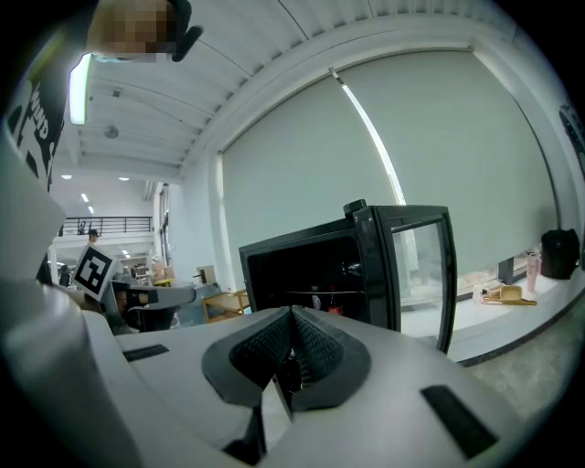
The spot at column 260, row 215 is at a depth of 1372 millimetres.
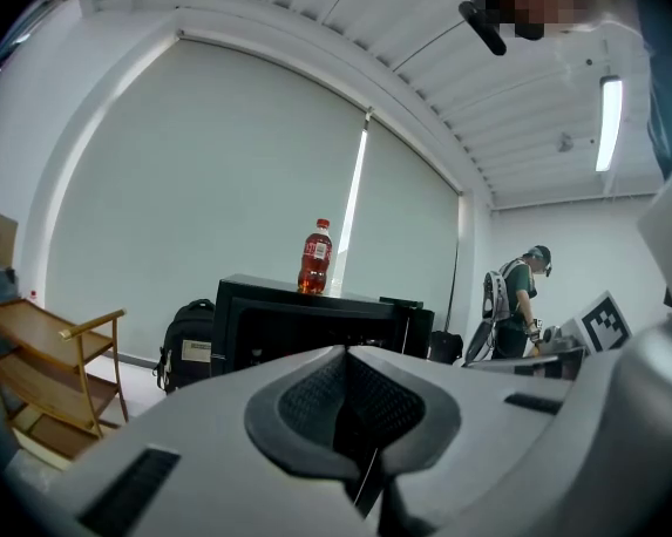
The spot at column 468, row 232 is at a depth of 2065 millimetres.
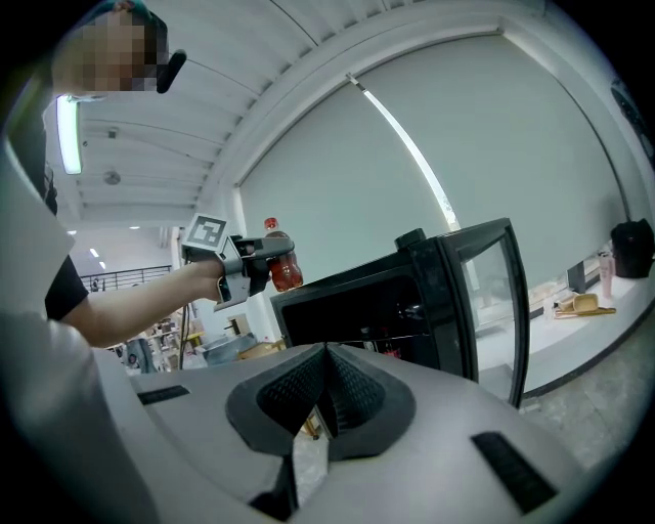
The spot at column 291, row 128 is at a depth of 1271 millimetres.
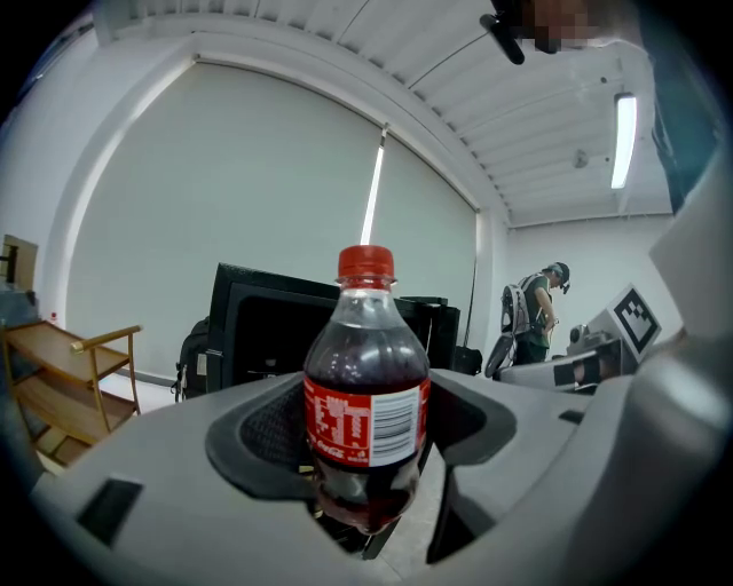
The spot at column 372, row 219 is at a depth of 1207 millimetres.
